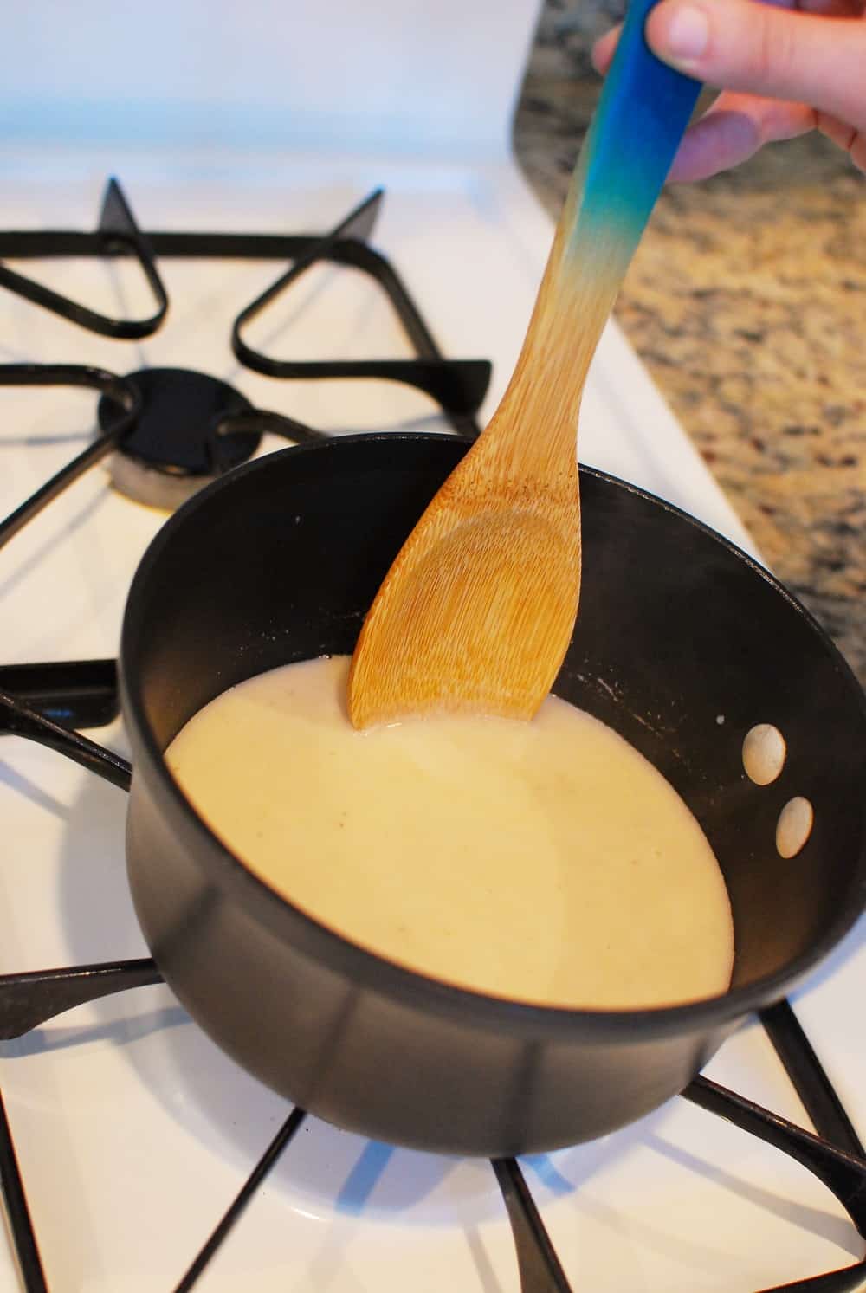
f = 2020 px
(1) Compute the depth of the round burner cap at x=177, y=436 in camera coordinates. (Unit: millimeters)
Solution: approx. 833 millimeters
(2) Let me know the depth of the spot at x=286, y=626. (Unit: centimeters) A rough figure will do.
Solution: approx. 79 centimeters
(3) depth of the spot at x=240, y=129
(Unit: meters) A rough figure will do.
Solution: approx. 1.01 meters
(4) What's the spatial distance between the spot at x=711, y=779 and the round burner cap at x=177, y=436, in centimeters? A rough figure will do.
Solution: approx. 26 centimeters
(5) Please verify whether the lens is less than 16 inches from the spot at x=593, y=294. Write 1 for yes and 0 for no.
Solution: 0
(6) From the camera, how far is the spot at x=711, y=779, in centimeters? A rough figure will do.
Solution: approx. 78 centimeters
